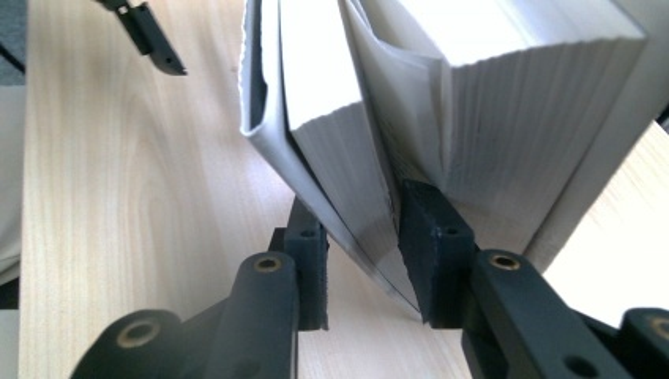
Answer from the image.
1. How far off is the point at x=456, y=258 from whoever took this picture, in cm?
about 7.4 cm
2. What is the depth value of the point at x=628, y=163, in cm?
about 34.5 cm
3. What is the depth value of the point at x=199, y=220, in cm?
about 23.0 cm
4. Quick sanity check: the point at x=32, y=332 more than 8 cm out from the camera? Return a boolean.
true
